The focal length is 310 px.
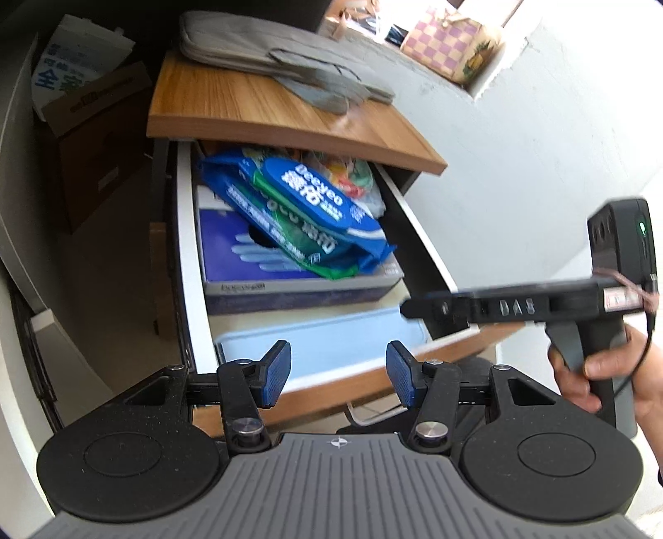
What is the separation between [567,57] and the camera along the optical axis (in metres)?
0.459

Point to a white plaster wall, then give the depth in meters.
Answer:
[517, 145], 0.661 meters

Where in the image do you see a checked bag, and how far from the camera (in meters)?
(448, 42), 0.571 meters

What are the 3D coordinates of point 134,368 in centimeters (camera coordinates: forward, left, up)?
(53.5, 43.6, -20.3)

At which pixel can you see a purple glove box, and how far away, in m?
(257, 265), 0.274 m

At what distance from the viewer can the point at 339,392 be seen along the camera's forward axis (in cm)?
17.7

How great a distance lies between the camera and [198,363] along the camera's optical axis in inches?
7.73

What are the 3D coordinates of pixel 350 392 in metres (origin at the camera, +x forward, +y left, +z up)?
(0.180, -0.006, -0.073)

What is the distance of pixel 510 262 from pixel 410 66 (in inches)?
25.11

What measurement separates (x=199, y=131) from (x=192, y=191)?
74mm

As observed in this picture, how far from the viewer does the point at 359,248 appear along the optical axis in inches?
11.26

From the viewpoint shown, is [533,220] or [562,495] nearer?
[562,495]

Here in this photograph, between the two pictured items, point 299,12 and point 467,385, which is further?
point 299,12

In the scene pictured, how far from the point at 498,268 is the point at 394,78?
0.635 metres

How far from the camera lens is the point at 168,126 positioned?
224mm

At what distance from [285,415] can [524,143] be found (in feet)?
2.668

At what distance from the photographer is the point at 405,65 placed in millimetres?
603

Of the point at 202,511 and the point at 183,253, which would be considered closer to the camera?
the point at 202,511

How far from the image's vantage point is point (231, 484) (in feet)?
0.151

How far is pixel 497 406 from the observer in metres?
0.070
